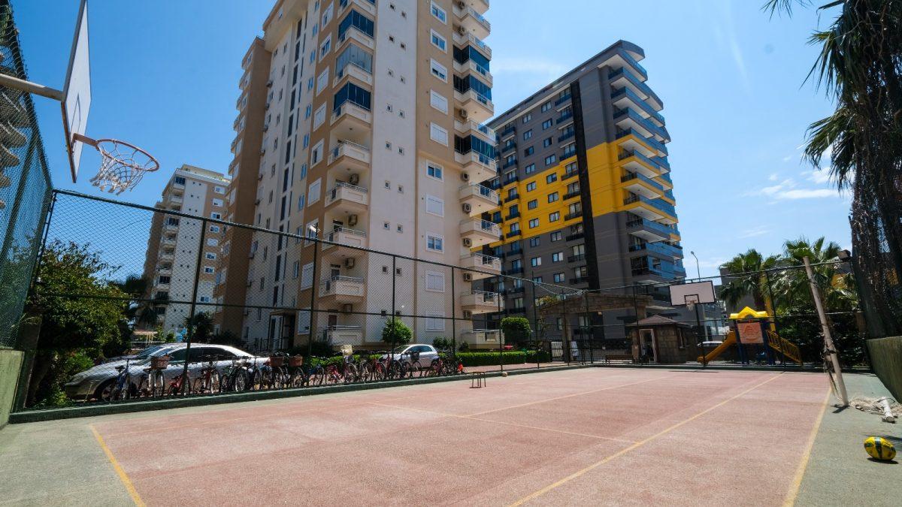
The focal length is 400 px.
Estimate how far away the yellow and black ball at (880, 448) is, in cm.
416.4
